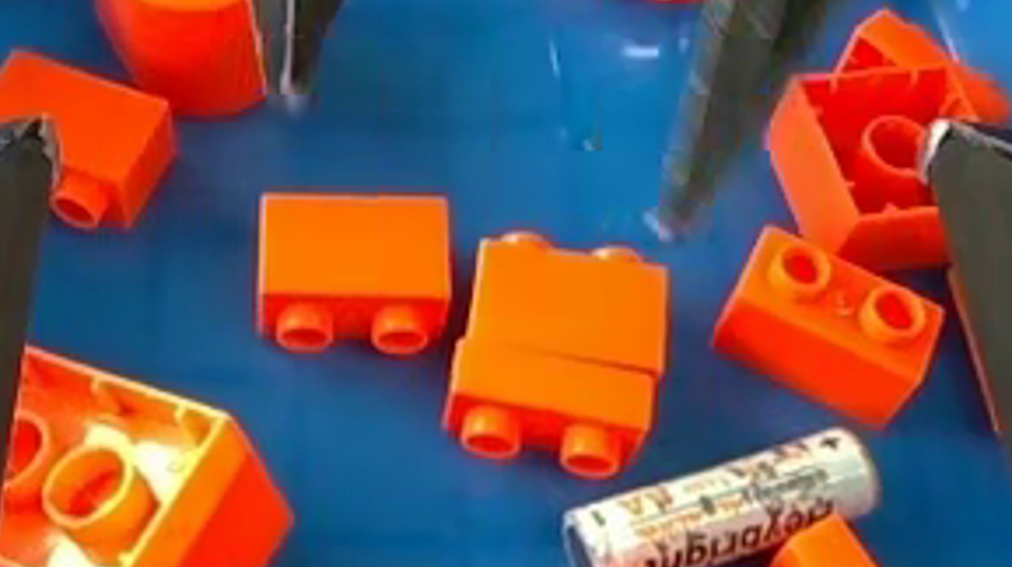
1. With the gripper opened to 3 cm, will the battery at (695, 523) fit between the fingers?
yep
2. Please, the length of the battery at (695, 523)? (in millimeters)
46 mm
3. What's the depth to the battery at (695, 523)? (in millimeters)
189 mm
